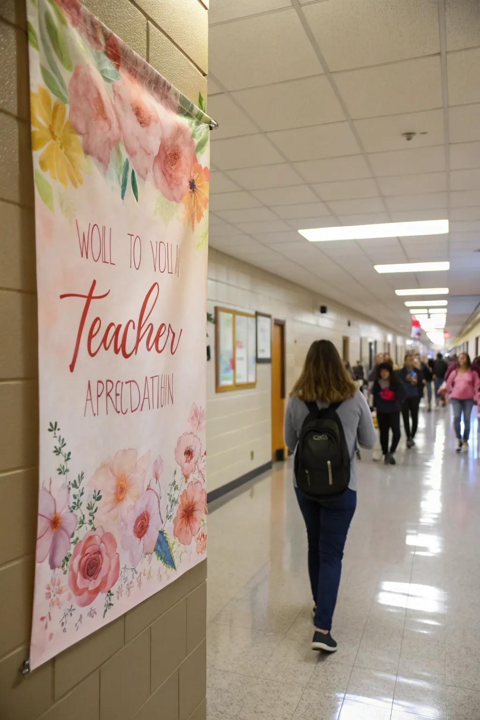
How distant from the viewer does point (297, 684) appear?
2.53 metres

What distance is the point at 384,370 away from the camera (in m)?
7.37

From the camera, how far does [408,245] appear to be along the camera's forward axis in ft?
20.0

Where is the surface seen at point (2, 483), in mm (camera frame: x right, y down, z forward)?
(-420, 219, 988)

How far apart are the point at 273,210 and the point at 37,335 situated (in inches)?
156

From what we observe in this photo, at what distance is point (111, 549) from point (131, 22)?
4.17 feet

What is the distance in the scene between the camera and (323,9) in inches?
81.2

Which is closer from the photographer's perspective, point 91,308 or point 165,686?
point 91,308

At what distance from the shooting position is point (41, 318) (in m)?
1.04

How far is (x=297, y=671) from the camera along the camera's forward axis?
2.63m

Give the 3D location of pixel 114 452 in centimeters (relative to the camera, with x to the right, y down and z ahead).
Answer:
(-28, 21, 127)

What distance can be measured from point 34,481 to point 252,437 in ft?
20.4

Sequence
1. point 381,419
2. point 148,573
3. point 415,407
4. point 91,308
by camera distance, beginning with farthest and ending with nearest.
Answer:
point 415,407 → point 381,419 → point 148,573 → point 91,308

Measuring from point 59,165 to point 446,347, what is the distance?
48.9m

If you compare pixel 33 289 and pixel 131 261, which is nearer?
pixel 33 289

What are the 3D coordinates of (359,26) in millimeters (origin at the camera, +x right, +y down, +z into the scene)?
(462, -1287, 2156)

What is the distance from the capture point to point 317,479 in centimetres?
267

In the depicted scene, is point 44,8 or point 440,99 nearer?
point 44,8

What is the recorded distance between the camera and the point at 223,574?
3.81 meters

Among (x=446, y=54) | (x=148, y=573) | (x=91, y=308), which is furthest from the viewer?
(x=446, y=54)

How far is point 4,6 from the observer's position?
0.97 meters

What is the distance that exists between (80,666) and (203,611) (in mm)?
612

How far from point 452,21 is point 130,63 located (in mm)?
1443
